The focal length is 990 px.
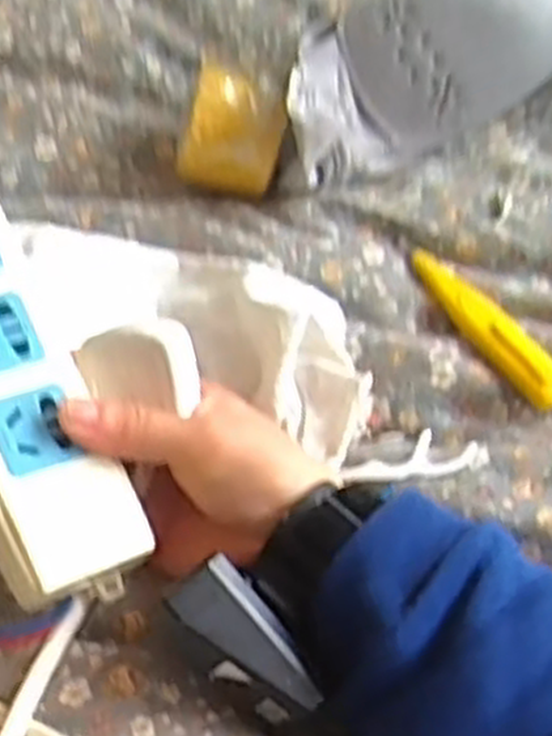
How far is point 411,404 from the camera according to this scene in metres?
0.47

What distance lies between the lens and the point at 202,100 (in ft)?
1.74

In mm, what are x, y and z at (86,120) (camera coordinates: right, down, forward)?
(-107, -140, 584)

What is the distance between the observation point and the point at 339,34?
21.45 inches

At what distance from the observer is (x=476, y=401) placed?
1.522ft

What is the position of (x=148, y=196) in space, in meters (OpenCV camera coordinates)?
(-0.071, -0.095, 0.570)

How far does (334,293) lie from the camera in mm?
502

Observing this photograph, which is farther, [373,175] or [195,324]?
[373,175]

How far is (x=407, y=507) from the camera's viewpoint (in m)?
0.39

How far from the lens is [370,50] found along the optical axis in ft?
1.75

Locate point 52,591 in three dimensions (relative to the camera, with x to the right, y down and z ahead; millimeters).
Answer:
(-84, 84, 369)

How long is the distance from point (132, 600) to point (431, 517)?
132 millimetres

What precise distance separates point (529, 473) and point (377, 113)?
0.22 metres

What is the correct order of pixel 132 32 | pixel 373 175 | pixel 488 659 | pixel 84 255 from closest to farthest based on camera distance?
1. pixel 488 659
2. pixel 84 255
3. pixel 373 175
4. pixel 132 32

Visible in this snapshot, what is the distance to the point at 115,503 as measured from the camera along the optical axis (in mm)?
393

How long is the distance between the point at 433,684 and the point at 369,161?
1.005ft

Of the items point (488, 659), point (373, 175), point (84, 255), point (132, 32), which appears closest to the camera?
point (488, 659)

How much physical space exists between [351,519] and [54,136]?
31.1 cm

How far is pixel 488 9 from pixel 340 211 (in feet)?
0.42

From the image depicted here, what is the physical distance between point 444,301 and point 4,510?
240mm

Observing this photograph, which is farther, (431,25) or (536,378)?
(431,25)

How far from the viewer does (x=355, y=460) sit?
1.485 feet

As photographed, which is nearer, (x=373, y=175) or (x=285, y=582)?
(x=285, y=582)
